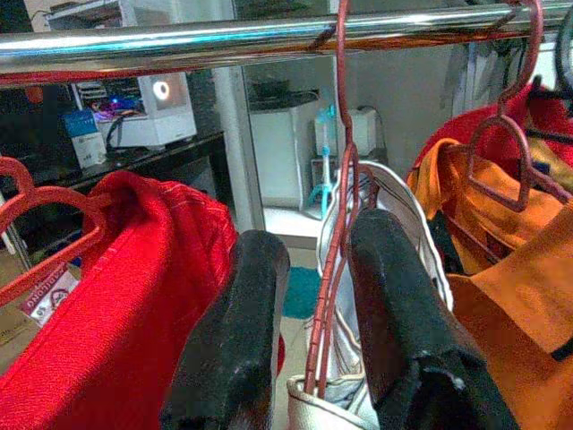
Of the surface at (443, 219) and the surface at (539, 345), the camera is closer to the surface at (539, 345).
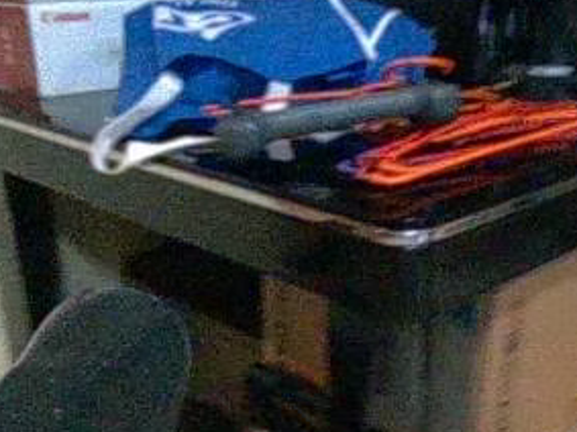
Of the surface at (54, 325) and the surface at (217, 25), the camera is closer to the surface at (54, 325).
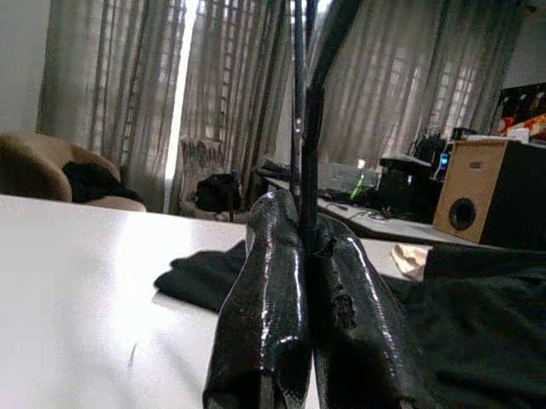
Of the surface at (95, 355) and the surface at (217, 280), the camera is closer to the surface at (95, 355).
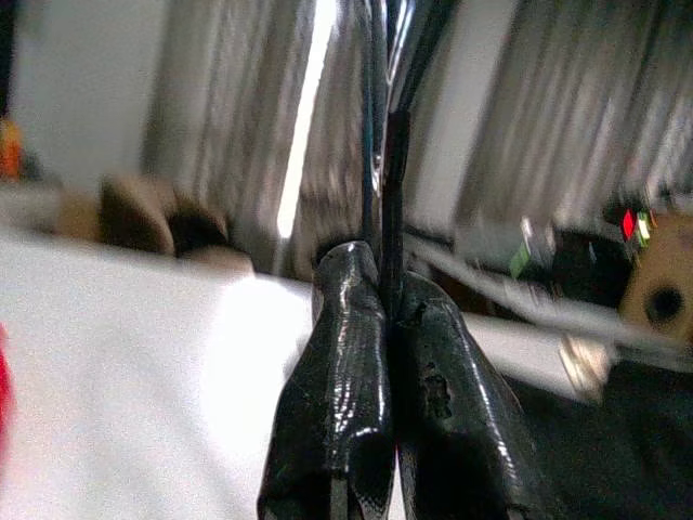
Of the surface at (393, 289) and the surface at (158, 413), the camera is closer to the surface at (393, 289).
